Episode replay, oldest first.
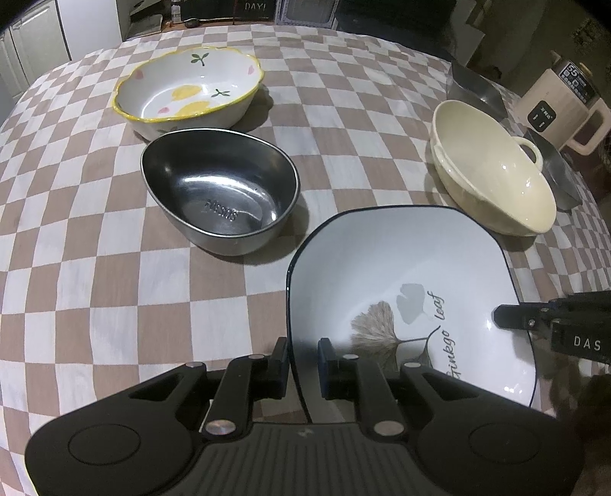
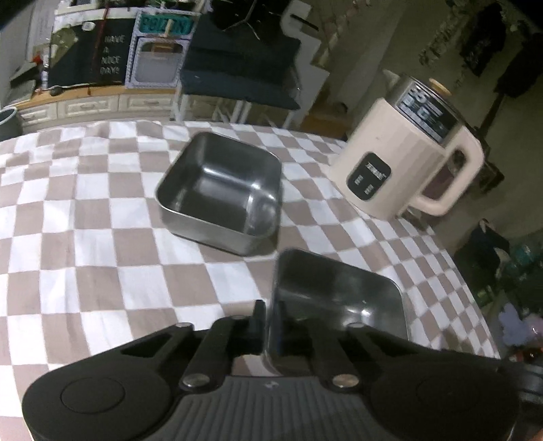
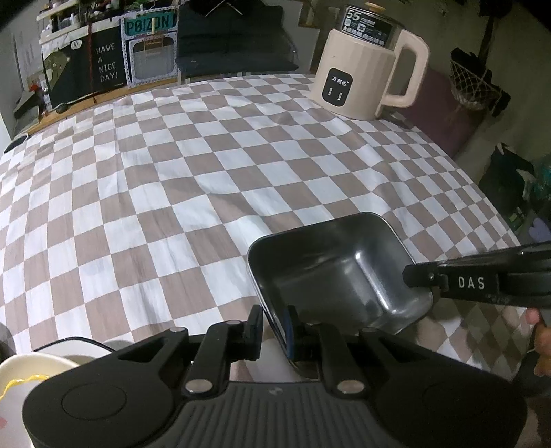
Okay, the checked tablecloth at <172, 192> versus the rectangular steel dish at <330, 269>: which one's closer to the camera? The rectangular steel dish.
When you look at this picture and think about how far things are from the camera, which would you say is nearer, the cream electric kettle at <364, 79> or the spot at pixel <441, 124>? The cream electric kettle at <364, 79>.
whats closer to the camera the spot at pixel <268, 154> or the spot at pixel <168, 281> The spot at pixel <168, 281>.
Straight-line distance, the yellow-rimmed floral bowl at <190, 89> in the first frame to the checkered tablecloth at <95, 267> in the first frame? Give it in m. 0.211 metres.
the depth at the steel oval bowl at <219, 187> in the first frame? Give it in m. 0.207 metres.
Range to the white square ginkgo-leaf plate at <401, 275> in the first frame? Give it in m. 0.194 metres.
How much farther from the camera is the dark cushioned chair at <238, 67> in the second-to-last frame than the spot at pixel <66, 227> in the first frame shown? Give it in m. 1.252 metres.
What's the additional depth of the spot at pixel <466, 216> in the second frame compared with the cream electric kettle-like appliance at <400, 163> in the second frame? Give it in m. 1.297 metres.
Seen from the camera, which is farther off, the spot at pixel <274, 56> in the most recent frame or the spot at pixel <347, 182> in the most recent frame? The spot at pixel <274, 56> in the most recent frame.
